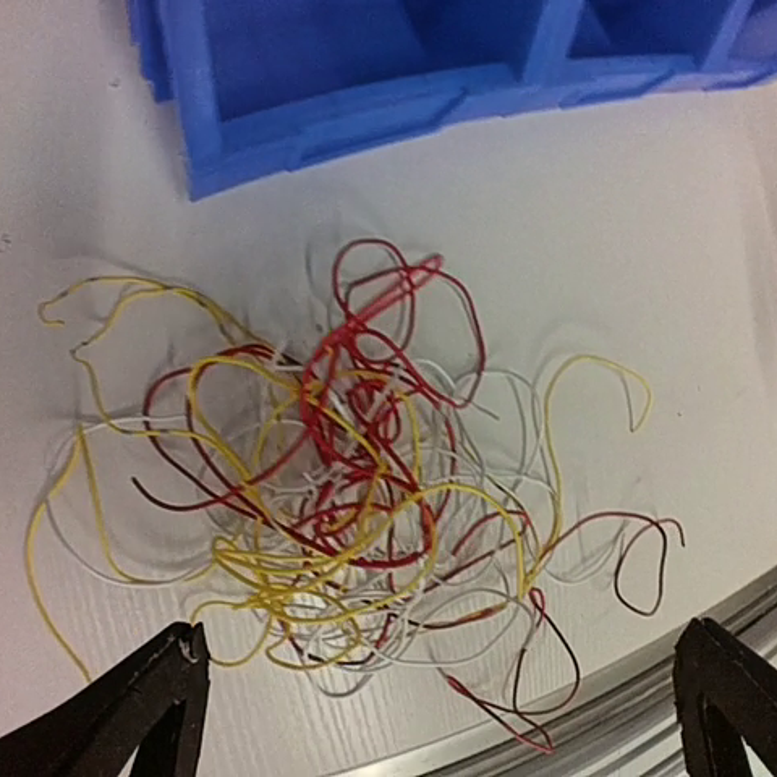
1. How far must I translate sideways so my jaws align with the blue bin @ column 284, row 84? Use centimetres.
7.3 centimetres left.
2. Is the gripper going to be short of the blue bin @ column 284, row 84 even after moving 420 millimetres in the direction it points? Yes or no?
No.
